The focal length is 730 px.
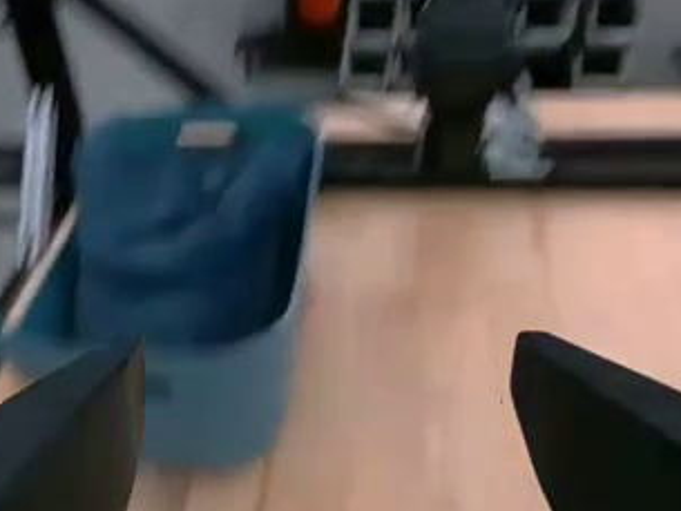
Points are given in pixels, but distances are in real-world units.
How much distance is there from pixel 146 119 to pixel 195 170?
0.068m

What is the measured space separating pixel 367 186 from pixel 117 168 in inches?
9.89

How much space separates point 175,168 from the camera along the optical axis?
535mm

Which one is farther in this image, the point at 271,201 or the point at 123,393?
the point at 271,201

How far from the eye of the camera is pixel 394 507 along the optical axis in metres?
0.420

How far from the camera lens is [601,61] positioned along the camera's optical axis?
234.4 cm

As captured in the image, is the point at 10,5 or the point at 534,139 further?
the point at 534,139

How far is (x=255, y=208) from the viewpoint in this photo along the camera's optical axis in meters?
0.459

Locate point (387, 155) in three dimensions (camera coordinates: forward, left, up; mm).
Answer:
(694, -42, 96)

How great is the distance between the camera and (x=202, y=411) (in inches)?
15.55

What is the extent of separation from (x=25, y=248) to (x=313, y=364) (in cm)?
29.3

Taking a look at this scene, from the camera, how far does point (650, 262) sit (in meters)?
0.583

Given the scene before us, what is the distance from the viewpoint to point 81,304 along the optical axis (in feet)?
1.504

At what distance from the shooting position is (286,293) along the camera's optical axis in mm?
465

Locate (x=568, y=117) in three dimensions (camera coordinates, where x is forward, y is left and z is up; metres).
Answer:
(0.742, -0.223, 0.138)

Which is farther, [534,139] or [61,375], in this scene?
[534,139]

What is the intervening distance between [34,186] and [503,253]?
1.367 ft

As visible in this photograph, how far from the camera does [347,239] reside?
0.622m

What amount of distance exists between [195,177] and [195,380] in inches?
7.74

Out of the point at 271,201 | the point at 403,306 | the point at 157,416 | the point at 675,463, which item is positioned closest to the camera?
the point at 675,463

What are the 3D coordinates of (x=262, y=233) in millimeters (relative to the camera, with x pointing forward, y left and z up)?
(461, 52, 15)

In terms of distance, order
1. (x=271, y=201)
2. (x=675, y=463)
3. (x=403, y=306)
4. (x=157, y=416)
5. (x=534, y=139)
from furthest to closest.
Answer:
1. (x=534, y=139)
2. (x=403, y=306)
3. (x=271, y=201)
4. (x=157, y=416)
5. (x=675, y=463)

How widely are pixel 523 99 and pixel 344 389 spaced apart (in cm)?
37.3
